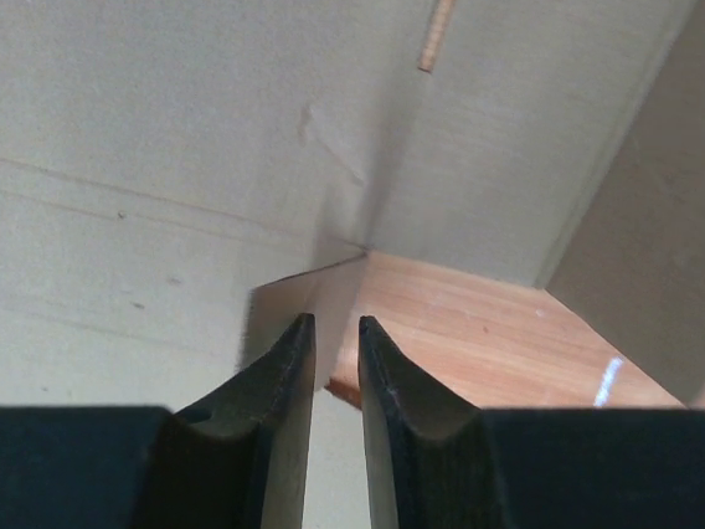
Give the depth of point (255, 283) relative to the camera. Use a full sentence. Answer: Point (255, 283) has a depth from the camera of 174 mm.
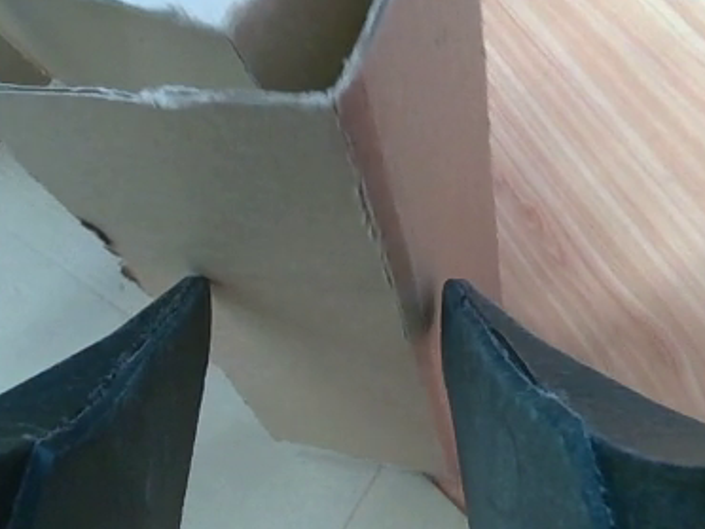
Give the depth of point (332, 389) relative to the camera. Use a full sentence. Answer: Point (332, 389) has a depth from the camera of 186 mm.
